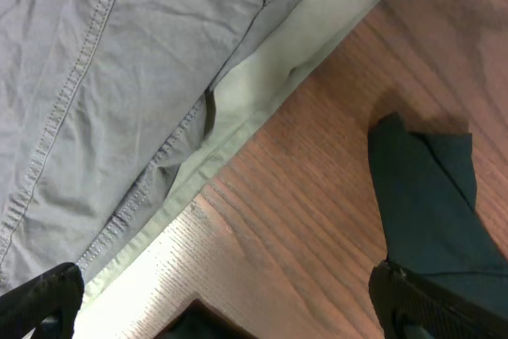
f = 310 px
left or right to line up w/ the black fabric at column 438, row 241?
Right
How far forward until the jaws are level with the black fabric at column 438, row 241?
5.0 inches
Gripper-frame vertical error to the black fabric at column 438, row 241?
3.5 inches down
